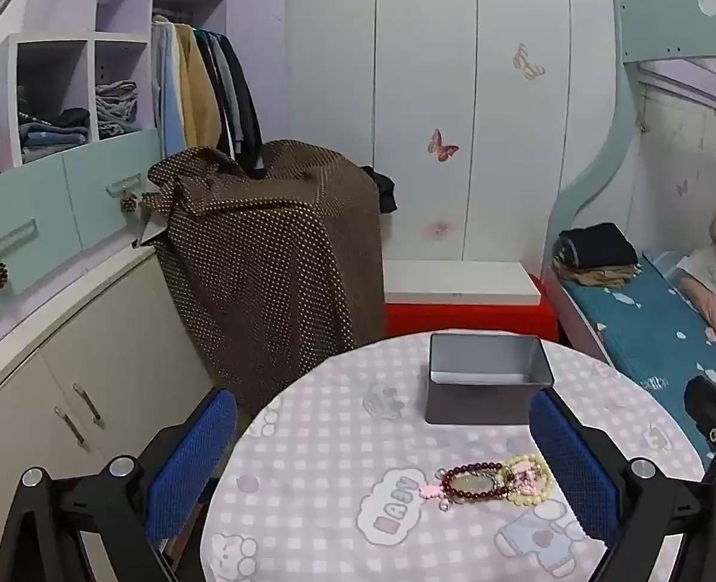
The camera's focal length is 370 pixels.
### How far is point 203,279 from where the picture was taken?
Looks like 89 centimetres.

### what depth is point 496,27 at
Close to 107 centimetres.

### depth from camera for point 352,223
Approximately 94 centimetres.

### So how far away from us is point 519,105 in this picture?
Close to 121 centimetres.

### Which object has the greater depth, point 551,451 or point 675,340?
point 675,340

